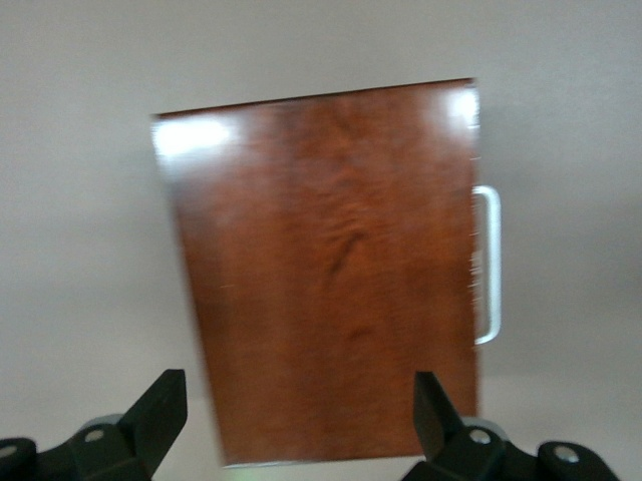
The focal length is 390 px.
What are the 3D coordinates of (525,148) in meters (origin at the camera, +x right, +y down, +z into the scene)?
(0.266, -0.127, 0.511)

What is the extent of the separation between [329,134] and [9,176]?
509mm

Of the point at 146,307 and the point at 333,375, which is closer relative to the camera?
the point at 333,375

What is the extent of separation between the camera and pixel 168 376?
14.2cm

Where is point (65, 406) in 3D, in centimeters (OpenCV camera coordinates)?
(-42.5, 26.6, 63.3)

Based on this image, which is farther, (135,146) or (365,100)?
(135,146)

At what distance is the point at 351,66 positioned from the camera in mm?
496

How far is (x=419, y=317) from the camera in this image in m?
0.346

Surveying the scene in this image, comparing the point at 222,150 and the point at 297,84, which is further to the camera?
the point at 297,84

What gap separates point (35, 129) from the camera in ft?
1.742

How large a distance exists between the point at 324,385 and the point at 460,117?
264 millimetres

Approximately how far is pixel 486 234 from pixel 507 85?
19.6 centimetres

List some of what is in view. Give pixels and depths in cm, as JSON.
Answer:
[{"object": "box", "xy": [331, 271], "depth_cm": 34.0}]

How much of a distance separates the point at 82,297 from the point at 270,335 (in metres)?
0.392

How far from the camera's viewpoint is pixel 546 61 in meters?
0.486

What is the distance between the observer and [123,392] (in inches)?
24.53

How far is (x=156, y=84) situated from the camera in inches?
20.09

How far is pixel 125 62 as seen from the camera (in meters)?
0.505
